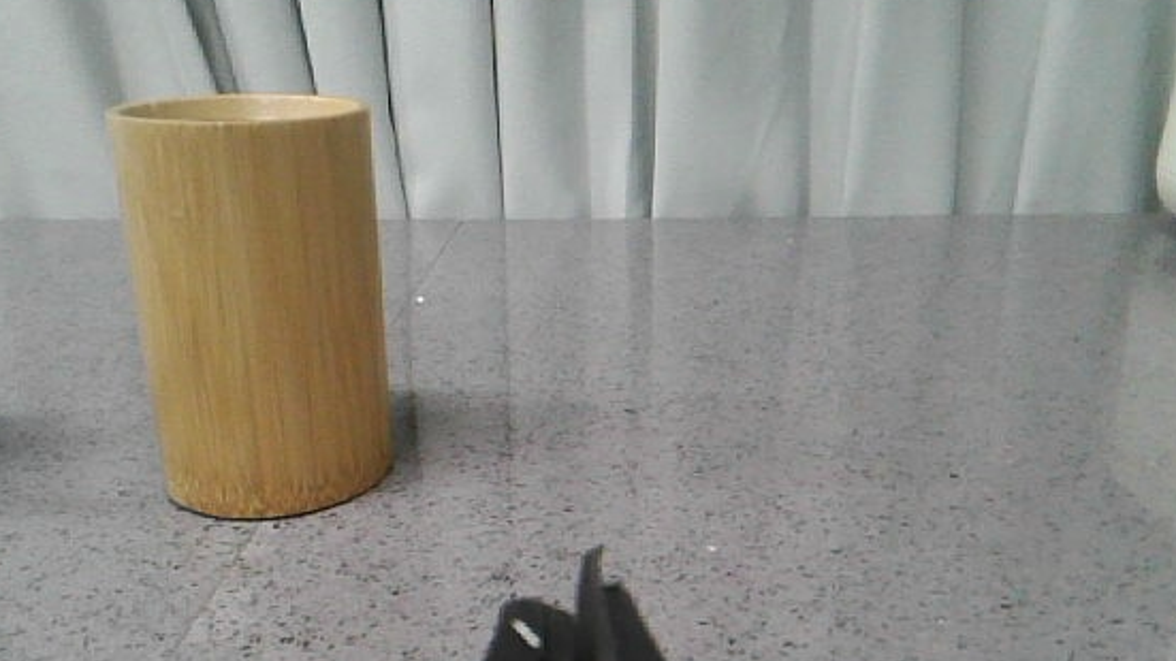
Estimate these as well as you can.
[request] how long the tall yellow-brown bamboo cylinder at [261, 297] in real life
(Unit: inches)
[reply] The physical length of the tall yellow-brown bamboo cylinder at [261, 297] comes to roughly 5.9 inches.
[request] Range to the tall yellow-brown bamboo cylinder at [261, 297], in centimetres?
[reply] From where the picture was taken, the tall yellow-brown bamboo cylinder at [261, 297] is about 32.4 centimetres away.
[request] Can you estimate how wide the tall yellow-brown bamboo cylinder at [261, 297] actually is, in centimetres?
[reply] The real width of the tall yellow-brown bamboo cylinder at [261, 297] is roughly 7.8 centimetres.
